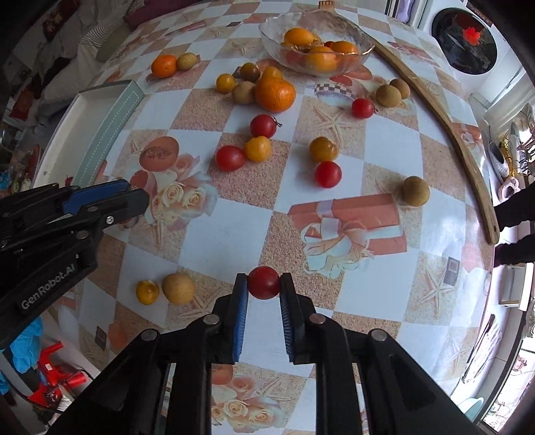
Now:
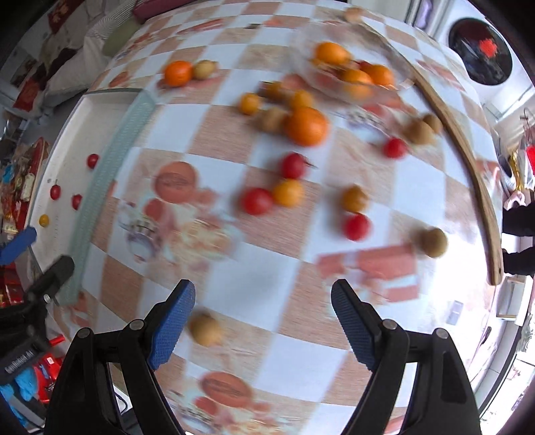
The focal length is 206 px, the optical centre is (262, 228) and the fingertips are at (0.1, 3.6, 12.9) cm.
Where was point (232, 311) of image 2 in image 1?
[208, 268]
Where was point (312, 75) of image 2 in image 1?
[281, 55]
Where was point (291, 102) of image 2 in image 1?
[262, 77]
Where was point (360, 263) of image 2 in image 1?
[336, 212]
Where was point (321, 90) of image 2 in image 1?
[291, 67]
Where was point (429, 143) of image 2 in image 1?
[400, 106]
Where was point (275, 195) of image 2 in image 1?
[246, 152]
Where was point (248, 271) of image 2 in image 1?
[223, 225]
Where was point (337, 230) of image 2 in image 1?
[309, 181]
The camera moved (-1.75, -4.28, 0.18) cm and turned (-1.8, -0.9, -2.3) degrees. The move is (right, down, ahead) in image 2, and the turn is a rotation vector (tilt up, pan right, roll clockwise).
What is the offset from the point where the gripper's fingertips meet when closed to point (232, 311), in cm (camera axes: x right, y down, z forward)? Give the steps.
In image 1: (208, 268)
Lens distortion: too large to triangulate
Depth ~ 15.8 cm
Right of the camera ~ -2.4 cm
Down from the camera ~ 6.7 cm
Offset = (right, down, depth) - fingertips = (-2.4, 6.7, 15.8) - (0.1, 3.6, 12.9) = (-2.5, 3.1, 2.9) cm
Would closing now pinch that exact spot? no
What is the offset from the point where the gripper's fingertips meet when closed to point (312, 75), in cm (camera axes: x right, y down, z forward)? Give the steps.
In image 1: (281, 55)
Lens distortion: too large to triangulate
Depth ~ 14.4 cm
Right of the camera ~ 4.5 cm
Down from the camera ~ -13.8 cm
Offset = (right, down, depth) - fingertips = (4.5, -13.8, 14.4) - (0.1, 3.6, 12.9) = (4.4, -17.4, 1.5) cm
Would closing now pinch that exact spot? no
